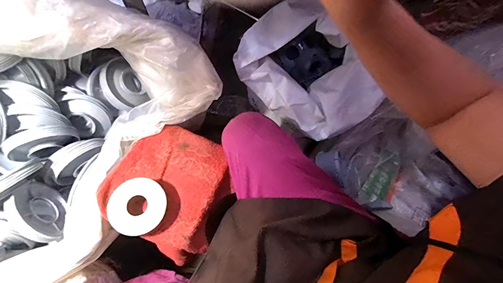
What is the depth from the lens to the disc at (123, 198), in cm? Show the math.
Edge pixels: (106, 207), (166, 206)
True size across the line of sight ≈ 11.0 cm
Size in pixels = sqrt((166 - 106)^2 + (207 - 206)^2) = 60 px
Focal length ≈ 270 px
Depth = focal length * true size / size in pixels = 270 * 11.0 / 60 = 49.5 cm
